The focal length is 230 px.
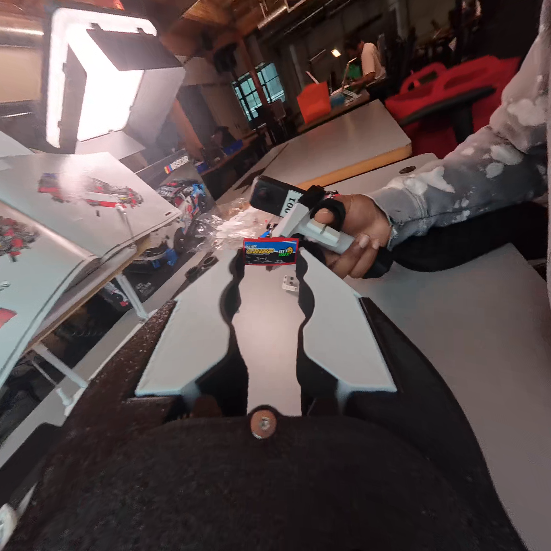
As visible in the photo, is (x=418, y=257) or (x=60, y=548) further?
(x=418, y=257)

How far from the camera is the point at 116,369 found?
0.067 m

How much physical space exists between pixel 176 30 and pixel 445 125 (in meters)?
5.841

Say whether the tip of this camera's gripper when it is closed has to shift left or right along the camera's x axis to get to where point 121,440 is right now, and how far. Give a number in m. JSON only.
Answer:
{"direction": "left", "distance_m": 0.035}

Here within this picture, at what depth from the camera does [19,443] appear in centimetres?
37.0

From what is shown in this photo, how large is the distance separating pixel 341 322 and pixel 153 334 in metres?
0.066

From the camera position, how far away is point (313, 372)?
72 mm

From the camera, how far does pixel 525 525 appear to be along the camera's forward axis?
0.430 ft

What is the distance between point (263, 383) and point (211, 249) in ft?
1.548

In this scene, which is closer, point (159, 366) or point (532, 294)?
point (159, 366)

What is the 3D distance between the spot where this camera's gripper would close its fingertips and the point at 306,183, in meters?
0.633

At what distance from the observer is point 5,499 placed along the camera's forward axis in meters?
0.298

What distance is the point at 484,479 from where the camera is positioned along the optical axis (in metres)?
0.047

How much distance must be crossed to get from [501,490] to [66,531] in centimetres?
22.4

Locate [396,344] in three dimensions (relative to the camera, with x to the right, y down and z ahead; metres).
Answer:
(0.039, 0.023, 0.075)

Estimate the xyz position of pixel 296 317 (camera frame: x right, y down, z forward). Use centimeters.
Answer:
(3.0, 6.1, 33.2)

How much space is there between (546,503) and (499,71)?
107.4 cm

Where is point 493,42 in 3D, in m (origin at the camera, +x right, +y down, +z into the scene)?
(2.764, -2.965, 2.936)

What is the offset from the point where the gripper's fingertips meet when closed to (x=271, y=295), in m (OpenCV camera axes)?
(-0.006, 0.048, 0.247)

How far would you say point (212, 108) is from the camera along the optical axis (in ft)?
15.197

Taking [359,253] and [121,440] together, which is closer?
[121,440]

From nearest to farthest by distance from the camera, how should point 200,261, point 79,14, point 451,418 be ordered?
1. point 451,418
2. point 79,14
3. point 200,261

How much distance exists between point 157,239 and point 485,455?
2.274ft

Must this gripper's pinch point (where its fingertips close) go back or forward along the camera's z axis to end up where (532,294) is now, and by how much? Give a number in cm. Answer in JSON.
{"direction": "forward", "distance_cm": 7.2}

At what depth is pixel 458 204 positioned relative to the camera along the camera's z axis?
0.296 meters

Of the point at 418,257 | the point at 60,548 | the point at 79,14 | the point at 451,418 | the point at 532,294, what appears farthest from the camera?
the point at 79,14

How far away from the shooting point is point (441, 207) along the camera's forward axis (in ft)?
0.981
